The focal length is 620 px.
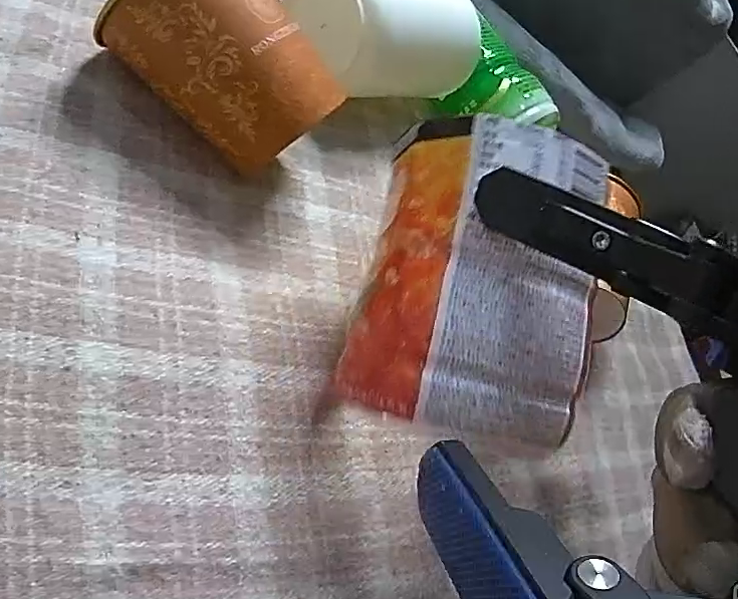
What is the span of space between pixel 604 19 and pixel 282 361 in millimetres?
440

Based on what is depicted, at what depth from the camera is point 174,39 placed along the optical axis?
19.4cm

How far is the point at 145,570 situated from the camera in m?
0.152

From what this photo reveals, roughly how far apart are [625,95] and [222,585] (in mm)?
579

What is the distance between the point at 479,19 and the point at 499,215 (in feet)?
0.760

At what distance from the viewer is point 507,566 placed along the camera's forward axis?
8.6cm

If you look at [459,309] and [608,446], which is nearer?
[459,309]

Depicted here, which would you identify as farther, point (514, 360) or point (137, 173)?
point (137, 173)

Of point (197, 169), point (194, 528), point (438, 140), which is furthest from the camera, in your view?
point (197, 169)

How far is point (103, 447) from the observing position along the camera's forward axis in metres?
0.159

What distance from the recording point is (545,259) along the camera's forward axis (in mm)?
176

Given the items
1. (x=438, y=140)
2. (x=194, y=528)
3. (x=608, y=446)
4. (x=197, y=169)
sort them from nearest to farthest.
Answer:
(x=194, y=528)
(x=438, y=140)
(x=197, y=169)
(x=608, y=446)

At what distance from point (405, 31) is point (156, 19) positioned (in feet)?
0.407

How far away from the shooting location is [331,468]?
0.210 meters

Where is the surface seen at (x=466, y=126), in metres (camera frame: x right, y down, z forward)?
(0.031, -0.052, 0.184)

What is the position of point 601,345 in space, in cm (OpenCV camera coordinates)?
(15.6, 3.0, 39.0)

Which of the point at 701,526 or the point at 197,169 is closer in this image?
the point at 701,526

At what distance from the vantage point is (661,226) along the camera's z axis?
819mm

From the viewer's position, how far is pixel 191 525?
0.548ft

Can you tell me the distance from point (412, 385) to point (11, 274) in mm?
121

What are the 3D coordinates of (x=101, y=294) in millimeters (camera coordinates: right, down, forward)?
(-82, -1, 179)

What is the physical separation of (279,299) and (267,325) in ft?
0.046

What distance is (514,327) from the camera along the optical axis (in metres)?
0.173
